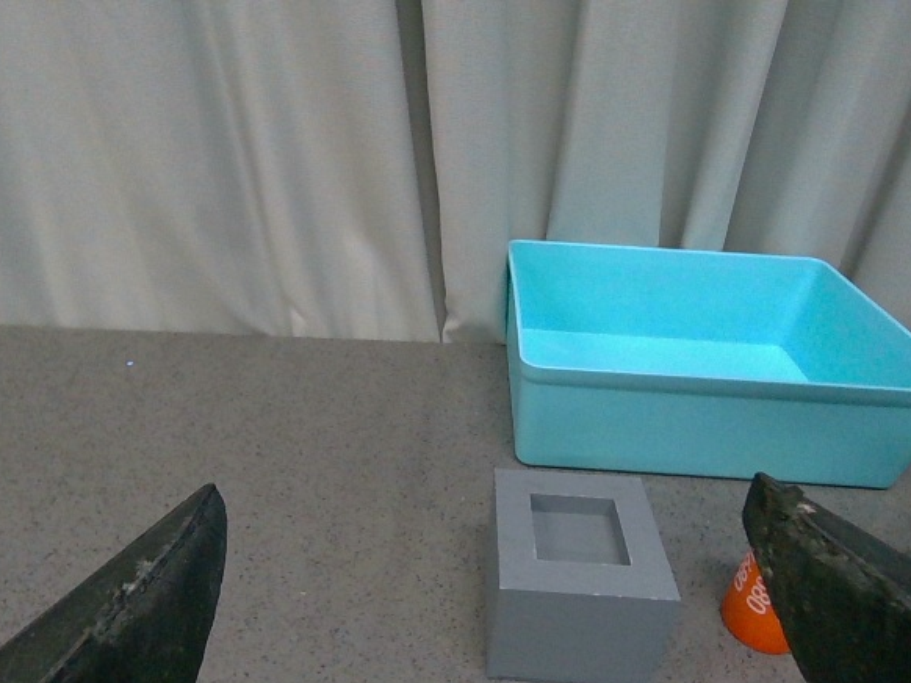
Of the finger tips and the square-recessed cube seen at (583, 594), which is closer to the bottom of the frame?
the square-recessed cube seen at (583, 594)

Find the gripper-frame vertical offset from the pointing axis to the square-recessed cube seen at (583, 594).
down 0.179 m

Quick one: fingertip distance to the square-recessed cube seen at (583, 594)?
about 0.238 m

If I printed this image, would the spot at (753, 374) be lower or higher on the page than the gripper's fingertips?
higher

